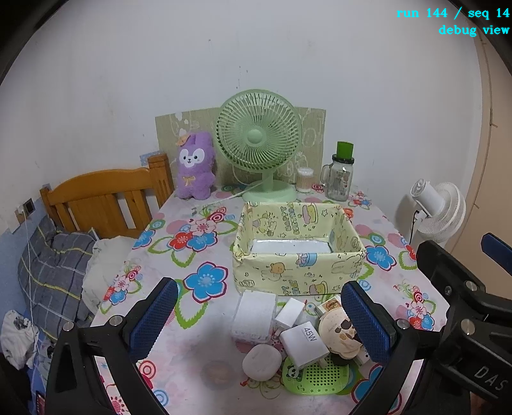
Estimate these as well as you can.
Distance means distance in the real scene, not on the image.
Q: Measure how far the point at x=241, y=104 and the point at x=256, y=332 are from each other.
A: 17.7 inches.
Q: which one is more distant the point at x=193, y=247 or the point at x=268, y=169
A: The point at x=268, y=169.
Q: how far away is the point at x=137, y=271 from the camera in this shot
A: 14.0 inches.
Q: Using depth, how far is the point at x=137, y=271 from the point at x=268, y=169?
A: 15.9 inches.
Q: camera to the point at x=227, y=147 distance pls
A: 18.1 inches.
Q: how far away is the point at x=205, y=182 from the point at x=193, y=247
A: 10.0 inches.
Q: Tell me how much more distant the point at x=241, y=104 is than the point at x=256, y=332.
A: 6.2 inches.
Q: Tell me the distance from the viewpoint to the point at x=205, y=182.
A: 23.7 inches.
